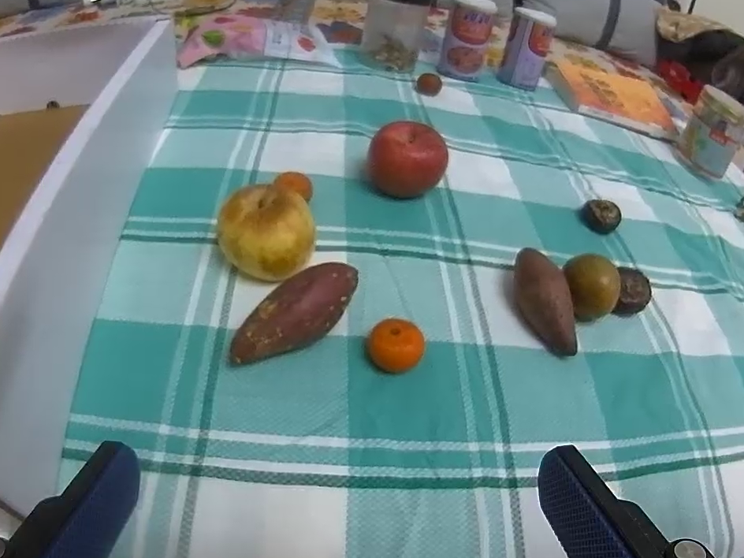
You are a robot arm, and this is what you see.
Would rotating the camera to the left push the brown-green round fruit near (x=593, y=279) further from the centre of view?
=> yes
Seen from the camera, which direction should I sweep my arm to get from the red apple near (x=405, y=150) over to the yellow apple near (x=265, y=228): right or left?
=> left
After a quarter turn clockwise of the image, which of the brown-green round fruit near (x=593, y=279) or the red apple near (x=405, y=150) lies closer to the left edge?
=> the brown-green round fruit
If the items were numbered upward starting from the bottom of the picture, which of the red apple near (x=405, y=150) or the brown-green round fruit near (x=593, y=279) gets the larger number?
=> the red apple
